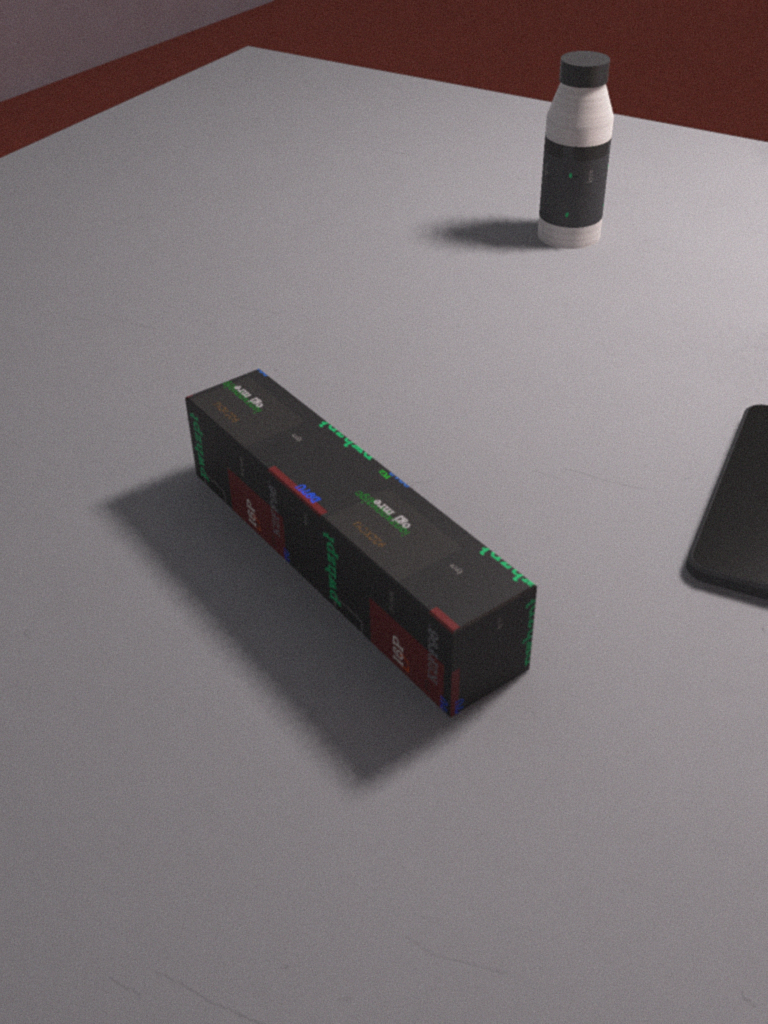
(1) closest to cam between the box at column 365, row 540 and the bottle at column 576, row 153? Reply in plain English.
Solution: Looks like the box.
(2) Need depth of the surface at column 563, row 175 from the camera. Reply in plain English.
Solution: It's roughly 28.4 inches from the lens.
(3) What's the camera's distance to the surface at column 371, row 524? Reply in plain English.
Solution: About 18.0 inches.
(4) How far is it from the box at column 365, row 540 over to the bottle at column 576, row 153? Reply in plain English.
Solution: It comes to 14.8 inches.
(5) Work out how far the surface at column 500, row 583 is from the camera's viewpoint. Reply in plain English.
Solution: Looks like 16.9 inches.
